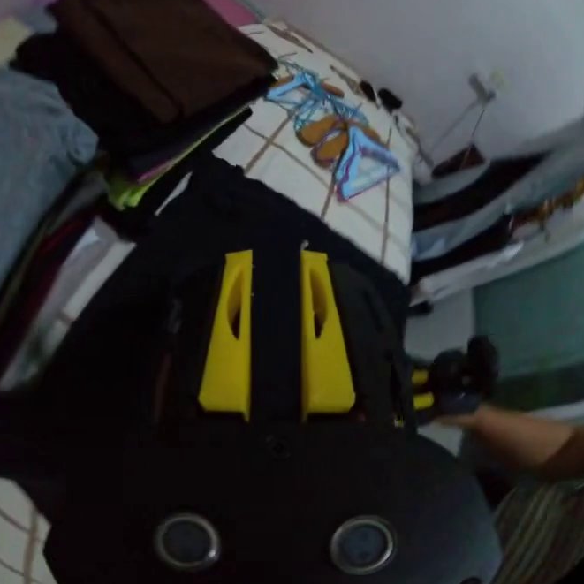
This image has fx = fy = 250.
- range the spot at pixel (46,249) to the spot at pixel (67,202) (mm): 56
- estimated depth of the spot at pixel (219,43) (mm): 240
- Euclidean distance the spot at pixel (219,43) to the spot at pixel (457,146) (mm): 1745
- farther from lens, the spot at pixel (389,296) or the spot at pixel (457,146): spot at pixel (457,146)
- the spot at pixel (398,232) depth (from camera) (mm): 789
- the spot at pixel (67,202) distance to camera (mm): 169
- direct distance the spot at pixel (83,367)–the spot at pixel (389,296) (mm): 679
